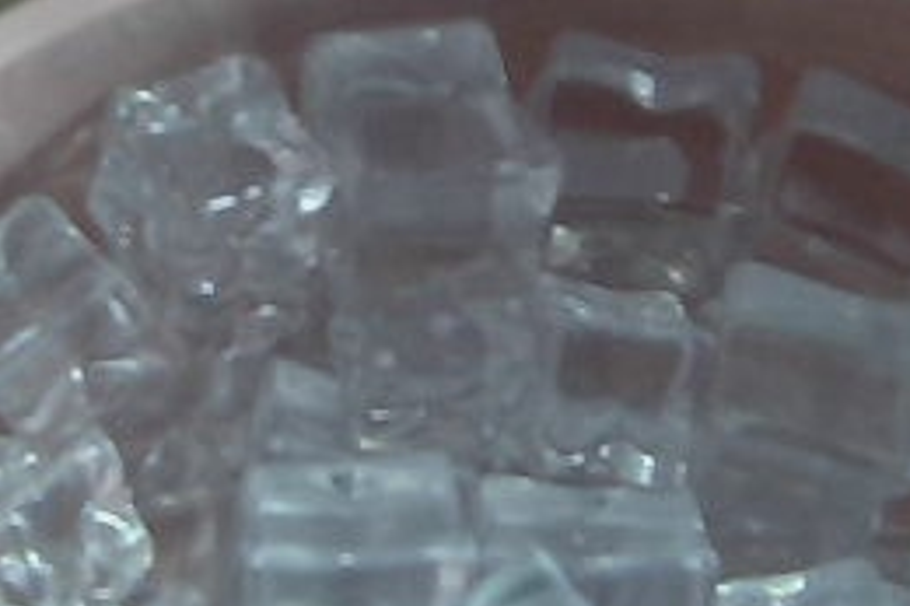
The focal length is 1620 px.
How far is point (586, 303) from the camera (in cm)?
17.2
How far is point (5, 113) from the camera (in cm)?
13.8
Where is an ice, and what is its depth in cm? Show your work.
Location: (873, 187)
Edge pixels: (830, 283), (907, 107)
Apparent size = sqrt((907 - 830)**2 + (283 - 107)**2) = 192 px
True size ~ 2.1 cm
Distance = focal length * true size / apparent size = 1620 * 2.1 / 192 = 17.7 cm
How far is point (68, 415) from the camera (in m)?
0.171
